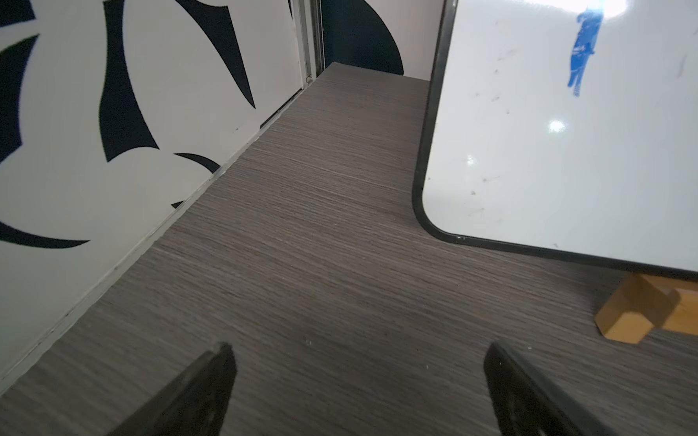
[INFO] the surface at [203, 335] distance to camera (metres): 0.165
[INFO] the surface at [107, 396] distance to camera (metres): 0.146
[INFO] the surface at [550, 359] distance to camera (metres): 0.155
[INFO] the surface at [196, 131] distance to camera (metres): 0.288
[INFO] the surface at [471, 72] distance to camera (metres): 0.117
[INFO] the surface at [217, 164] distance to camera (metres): 0.324
